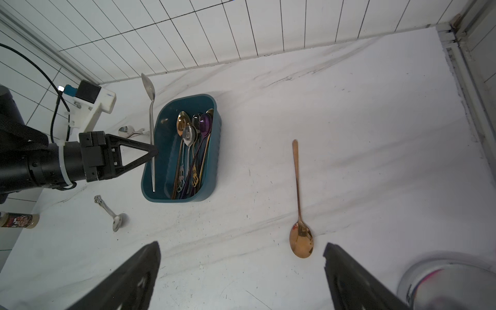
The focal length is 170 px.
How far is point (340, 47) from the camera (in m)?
0.433
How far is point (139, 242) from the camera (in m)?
0.404
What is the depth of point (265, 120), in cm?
42.2
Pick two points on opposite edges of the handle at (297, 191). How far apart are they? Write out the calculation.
Physical size ≈ 15.7 cm
Opposite edges: (294, 139), (299, 221)
Apparent size = sqrt((299 - 294)^2 + (221 - 139)^2) = 82 px
